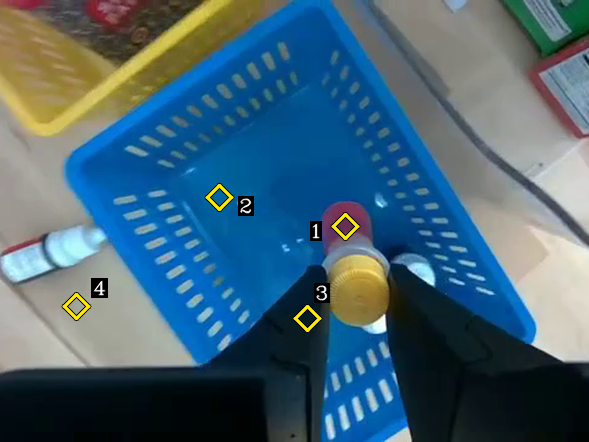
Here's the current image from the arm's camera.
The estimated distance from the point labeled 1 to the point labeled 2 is 0.080 meters.
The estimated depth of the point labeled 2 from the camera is 0.200 meters.
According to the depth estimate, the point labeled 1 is 0.144 meters from the camera.
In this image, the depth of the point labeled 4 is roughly 0.211 meters.
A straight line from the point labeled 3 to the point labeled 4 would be 0.178 meters long.
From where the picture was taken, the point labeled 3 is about 0.075 meters away.
